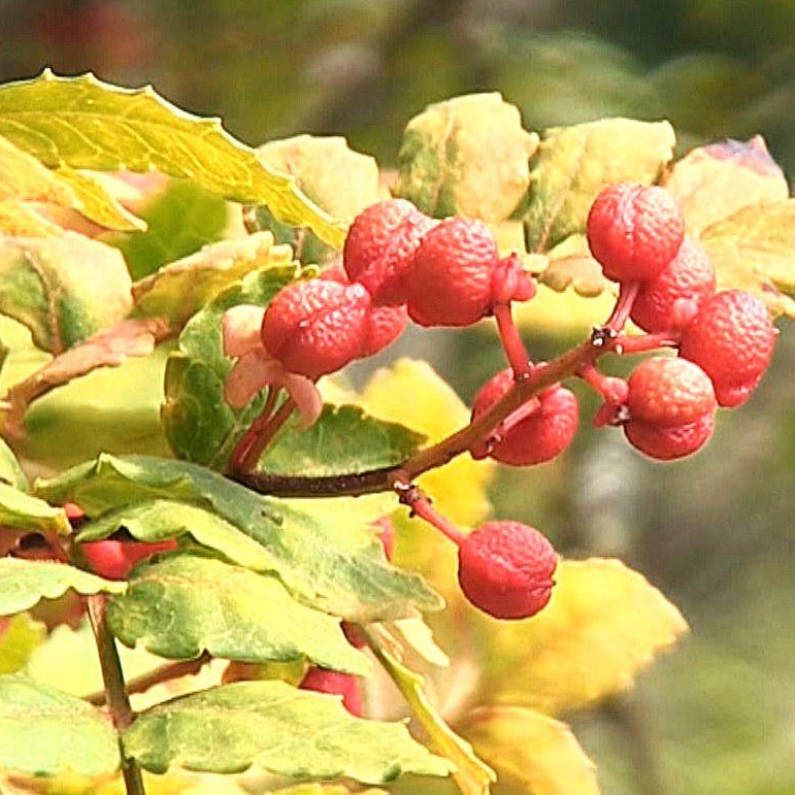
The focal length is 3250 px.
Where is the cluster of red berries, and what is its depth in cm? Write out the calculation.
Position in the image: (490, 284)
Opposite edges: (225, 337), (768, 359)
Apparent size = √((768 - 225)² + (359 - 337)²) = 543 px
Actual size ≈ 2.5 cm
Depth = focal length × actual size / apparent size = 3250 × 2.5 / 543 = 15.0 cm
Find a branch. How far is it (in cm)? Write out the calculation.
Position in the image: (443, 446)
Opposite edges: (255, 489), (616, 351)
Apparent size = √((616 - 255)² + (489 - 351)²) = 386 px
Actual size ≈ 1.8 cm
Depth = focal length × actual size / apparent size = 3250 × 1.8 / 386 = 15.2 cm
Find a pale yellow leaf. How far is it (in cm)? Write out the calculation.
Position in the image: (580, 638)
Opposite edges: (477, 691), (663, 596)
Apparent size = √((663 - 477)² + (691 - 596)²) = 209 px
Actual size ≈ 1.2 cm
Depth = focal length × actual size / apparent size = 3250 × 1.2 / 209 = 18.7 cm
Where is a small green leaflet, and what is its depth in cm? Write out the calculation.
Position in the image: (264, 522)
Opposite edges: (39, 482), (440, 604)
Apparent size = √((440 - 39)² + (604 - 482)²) = 419 px
Actual size ≈ 1.9 cm
Depth = focal length × actual size / apparent size = 3250 × 1.9 / 419 = 14.7 cm
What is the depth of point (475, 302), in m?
0.148
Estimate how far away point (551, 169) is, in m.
0.170
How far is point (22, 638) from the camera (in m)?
0.184
